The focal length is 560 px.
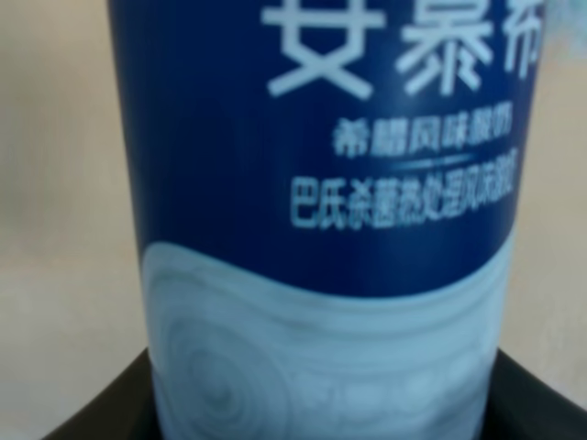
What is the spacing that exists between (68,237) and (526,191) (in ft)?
0.76

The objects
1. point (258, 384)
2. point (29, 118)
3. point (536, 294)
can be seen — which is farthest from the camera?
point (536, 294)

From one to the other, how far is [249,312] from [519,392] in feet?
0.13

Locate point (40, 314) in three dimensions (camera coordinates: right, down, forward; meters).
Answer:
(-0.123, 0.045, 0.272)

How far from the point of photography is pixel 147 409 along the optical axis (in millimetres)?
77

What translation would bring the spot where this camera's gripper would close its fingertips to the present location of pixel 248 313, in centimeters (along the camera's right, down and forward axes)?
(-0.9, -1.7, -5.2)

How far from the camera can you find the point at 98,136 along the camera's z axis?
265 mm

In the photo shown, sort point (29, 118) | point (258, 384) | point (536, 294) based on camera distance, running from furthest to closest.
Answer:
point (536, 294)
point (29, 118)
point (258, 384)

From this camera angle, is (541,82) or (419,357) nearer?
(419,357)

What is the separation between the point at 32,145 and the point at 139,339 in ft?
0.35

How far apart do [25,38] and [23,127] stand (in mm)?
41

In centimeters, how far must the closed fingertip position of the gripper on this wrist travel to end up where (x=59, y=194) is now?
19.0

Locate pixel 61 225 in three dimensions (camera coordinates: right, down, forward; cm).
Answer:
(-11.1, 0.2, 26.8)

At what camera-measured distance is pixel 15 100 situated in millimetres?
259

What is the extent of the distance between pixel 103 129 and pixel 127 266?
66mm

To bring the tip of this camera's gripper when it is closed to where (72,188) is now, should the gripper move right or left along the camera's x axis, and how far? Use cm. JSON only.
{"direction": "left", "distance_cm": 10.9}

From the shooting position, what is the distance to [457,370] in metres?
0.07

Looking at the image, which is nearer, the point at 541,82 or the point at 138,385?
the point at 138,385

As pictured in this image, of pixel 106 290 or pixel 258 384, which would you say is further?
pixel 106 290

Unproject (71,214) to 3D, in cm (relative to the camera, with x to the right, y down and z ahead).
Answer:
(-10.7, -0.3, 26.8)

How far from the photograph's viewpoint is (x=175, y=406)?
0.08 m

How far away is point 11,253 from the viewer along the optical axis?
267mm

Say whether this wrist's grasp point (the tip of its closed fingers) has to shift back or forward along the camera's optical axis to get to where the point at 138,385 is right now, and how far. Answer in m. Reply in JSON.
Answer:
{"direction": "back", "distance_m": 0.038}

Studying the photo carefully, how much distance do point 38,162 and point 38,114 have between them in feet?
0.07

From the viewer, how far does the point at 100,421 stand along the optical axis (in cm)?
7.4

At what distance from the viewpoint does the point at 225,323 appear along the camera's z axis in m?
0.07

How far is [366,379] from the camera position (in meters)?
0.07
